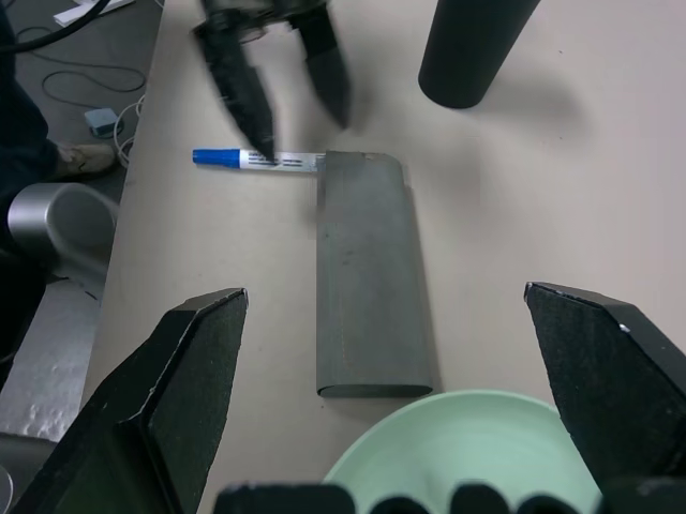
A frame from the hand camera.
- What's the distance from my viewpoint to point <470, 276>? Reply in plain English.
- The camera is 0.248 m from point <470, 276>.
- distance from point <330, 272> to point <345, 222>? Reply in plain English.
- They're about 0.034 m apart.
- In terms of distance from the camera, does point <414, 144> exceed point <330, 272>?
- yes
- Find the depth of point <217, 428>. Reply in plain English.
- 0.084 m.
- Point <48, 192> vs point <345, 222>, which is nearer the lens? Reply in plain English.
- Pretty sure it's point <345, 222>.
